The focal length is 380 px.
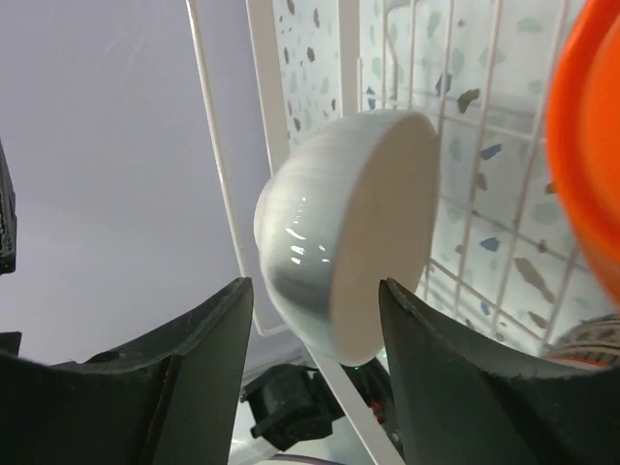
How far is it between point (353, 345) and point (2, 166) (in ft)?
0.667

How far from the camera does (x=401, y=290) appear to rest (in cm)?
12.6

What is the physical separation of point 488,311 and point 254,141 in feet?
1.450

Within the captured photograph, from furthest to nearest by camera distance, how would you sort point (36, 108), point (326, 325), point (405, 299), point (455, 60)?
point (36, 108), point (455, 60), point (326, 325), point (405, 299)

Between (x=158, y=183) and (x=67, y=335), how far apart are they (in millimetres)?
291

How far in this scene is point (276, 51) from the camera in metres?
0.213

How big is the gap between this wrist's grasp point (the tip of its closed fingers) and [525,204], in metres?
0.133

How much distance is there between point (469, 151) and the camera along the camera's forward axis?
233 millimetres

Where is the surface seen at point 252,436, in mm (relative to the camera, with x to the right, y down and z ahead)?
(-72, 219, 419)

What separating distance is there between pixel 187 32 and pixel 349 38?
354mm

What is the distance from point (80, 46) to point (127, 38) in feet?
0.177

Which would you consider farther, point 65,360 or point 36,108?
point 65,360

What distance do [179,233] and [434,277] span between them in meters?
0.441

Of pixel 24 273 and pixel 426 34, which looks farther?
pixel 24 273

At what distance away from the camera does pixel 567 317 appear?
7.92 inches

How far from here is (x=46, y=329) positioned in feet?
1.913

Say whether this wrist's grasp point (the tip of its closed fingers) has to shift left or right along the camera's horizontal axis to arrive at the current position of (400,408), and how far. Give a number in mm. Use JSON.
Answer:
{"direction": "right", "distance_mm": 26}

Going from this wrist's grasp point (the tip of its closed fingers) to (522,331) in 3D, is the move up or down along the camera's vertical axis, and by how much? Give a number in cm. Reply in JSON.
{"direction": "down", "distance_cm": 4.0}

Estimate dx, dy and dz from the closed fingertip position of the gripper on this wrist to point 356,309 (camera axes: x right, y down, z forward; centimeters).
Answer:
(1.7, 1.2, 0.9)

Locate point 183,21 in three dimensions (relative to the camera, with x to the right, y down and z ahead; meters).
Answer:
(-0.171, -0.277, 0.482)

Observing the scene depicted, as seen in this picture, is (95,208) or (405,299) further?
(95,208)

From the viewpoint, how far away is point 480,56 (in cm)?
20.6

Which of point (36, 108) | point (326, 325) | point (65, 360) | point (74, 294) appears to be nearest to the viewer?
point (326, 325)

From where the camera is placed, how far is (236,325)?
0.121 meters

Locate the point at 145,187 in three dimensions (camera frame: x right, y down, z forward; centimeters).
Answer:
(-25.2, -7.5, 55.6)

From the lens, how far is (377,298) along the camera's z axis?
17.7cm

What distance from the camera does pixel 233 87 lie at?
542mm
